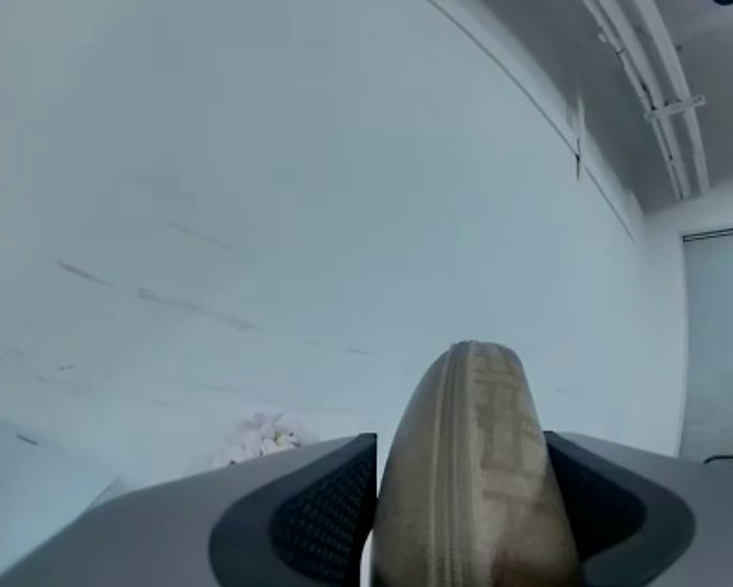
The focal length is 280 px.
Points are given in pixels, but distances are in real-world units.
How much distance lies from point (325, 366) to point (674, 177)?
2.528 m

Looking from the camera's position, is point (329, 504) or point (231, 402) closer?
point (329, 504)

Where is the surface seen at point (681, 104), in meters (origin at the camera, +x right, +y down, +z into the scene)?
(1.592, -1.106, 0.730)

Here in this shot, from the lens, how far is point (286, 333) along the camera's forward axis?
451 millimetres

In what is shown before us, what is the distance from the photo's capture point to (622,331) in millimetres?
1032

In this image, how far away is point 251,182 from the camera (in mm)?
452

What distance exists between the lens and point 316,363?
464mm

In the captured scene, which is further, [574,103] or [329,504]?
[574,103]

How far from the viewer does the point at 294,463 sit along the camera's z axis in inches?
3.47

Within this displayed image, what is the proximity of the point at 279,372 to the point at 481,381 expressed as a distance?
0.395m

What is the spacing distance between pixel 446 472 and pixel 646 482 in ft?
0.197

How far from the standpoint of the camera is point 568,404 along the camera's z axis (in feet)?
2.475

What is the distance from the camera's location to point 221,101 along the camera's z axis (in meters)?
0.437

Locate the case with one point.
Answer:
(470, 428)

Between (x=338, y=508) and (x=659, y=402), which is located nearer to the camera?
(x=338, y=508)

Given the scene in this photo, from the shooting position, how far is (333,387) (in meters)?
0.469

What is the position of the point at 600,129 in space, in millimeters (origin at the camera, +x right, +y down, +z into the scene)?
(1383, -1092, 1218)

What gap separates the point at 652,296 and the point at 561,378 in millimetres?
1559
